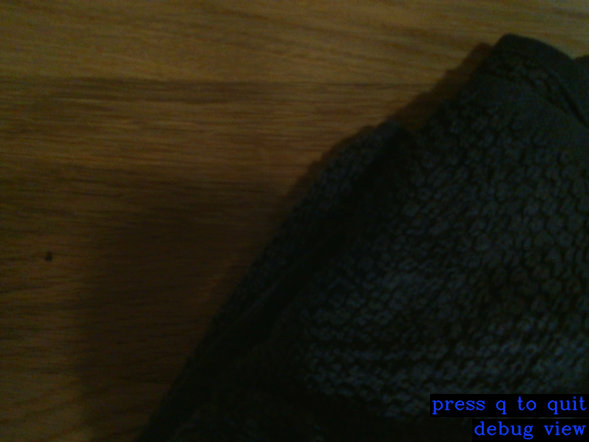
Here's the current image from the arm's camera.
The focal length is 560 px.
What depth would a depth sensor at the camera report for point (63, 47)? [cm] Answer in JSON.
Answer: {"answer_cm": 18.2}
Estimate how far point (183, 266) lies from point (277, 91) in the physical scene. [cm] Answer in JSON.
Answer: {"answer_cm": 6.3}
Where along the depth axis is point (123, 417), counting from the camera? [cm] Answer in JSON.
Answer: {"answer_cm": 17.9}
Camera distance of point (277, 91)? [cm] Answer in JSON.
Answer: {"answer_cm": 17.4}
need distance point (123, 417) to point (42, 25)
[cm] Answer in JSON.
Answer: {"answer_cm": 12.9}
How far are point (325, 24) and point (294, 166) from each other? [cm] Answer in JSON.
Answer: {"answer_cm": 4.5}
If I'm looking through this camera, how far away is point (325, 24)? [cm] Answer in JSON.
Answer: {"answer_cm": 17.3}
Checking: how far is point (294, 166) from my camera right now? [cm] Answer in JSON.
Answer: {"answer_cm": 17.3}
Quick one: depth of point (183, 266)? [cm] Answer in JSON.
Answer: {"answer_cm": 17.7}
